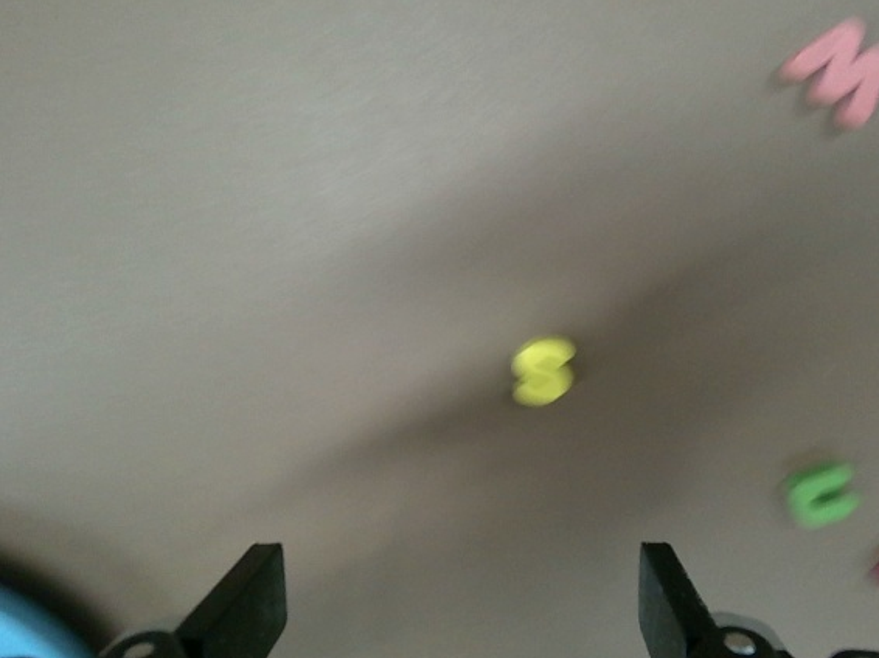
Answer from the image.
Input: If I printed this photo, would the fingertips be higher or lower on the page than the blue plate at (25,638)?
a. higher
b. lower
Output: a
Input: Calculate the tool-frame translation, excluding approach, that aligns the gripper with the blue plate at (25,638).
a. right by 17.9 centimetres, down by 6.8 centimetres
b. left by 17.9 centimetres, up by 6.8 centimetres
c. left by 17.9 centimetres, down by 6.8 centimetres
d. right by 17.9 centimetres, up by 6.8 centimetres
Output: c
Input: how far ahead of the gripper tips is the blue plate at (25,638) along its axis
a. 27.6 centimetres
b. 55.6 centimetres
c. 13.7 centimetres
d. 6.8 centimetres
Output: d
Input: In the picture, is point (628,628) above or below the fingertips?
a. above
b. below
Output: b
